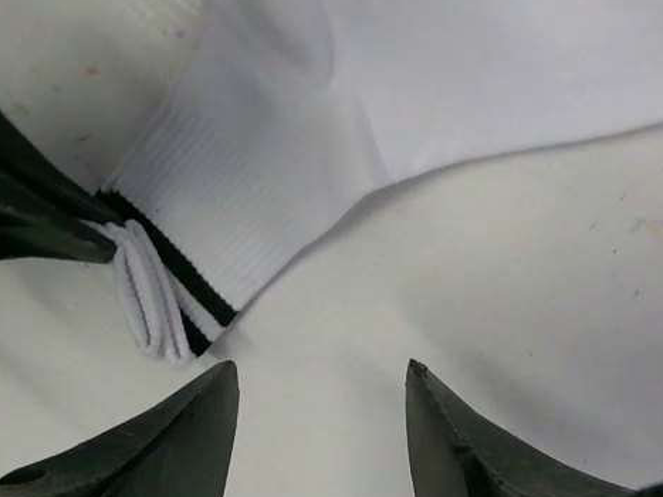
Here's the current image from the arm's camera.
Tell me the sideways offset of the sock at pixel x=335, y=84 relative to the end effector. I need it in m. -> 0.003 metres right
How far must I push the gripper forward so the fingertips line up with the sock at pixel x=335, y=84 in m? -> approx. 0.107 metres
